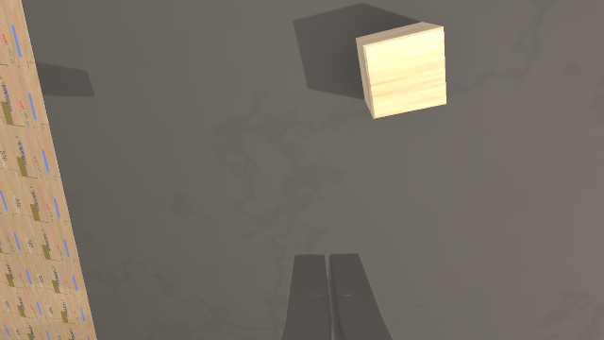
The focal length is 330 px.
Going by the picture from the wrist, should the gripper shift up or shift down to point at the cube at 403,69?
up
need to line the fingers up with the cube at 403,69, which way, left or right?
right
How far is the point at 444,149 laterally from where the fingertips are? In cm, please. A rough figure will do.
right 9 centimetres
In this picture, the point at 534,148 is left of the gripper or right?
right
Tell me the along-axis distance from the gripper's tips to the cube at 403,69. In cm, please. A rough figure will do.
about 9 centimetres
